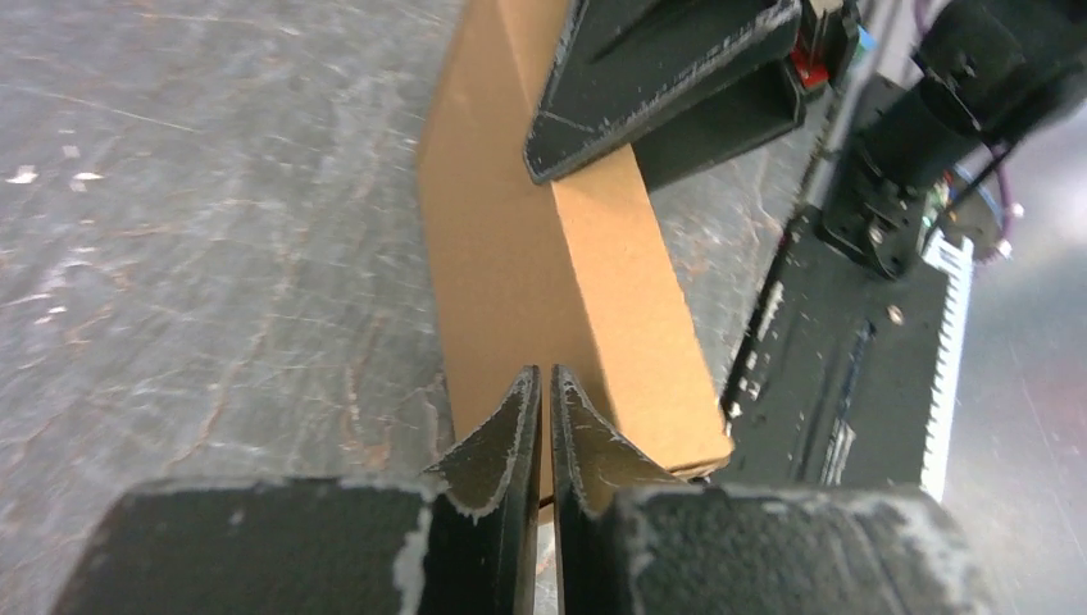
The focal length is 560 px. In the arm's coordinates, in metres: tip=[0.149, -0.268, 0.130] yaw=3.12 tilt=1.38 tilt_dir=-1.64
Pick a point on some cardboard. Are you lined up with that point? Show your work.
Cardboard: at (556, 287)
Going straight down, the gripper lands at: (492, 471)
Error right in the picture ≈ 0.003 m
Error up in the picture ≈ 0.028 m
Picture right, in the arm's axes = (cos(yaw), sin(yaw)) = (cos(3.12), sin(3.12)) = (-1.000, 0.022)
Picture up, in the arm's axes = (-sin(yaw), cos(yaw)) = (-0.022, -1.000)
Move = error right × picture right + error up × picture up = 0.003 × (-1.000, 0.022) + 0.028 × (-0.022, -1.000) = (-0.004, -0.028) m
Target = tip + move = (0.149, -0.268) + (-0.004, -0.028) = (0.145, -0.296) m
Distance to move = √((-0.004)² + (-0.028)²) = 0.028 m
Lined up (within 0.02 m)? 0.028 ≥ 0.02, so no
